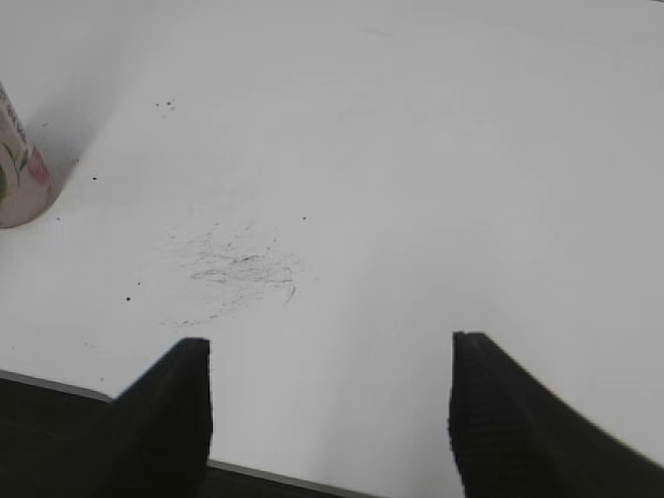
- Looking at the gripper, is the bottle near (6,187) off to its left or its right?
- Left
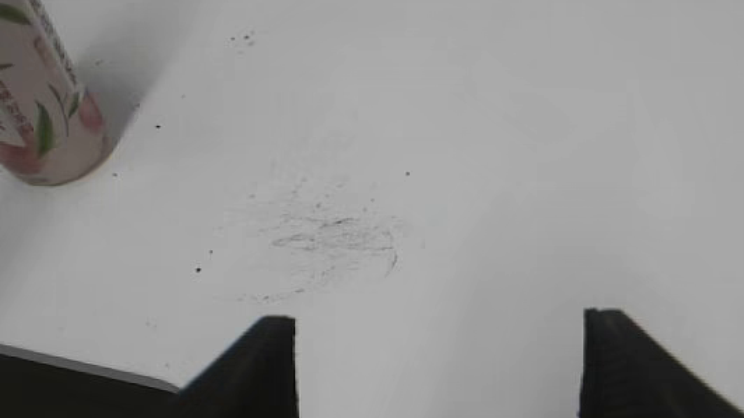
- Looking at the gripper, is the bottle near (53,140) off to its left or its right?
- Left
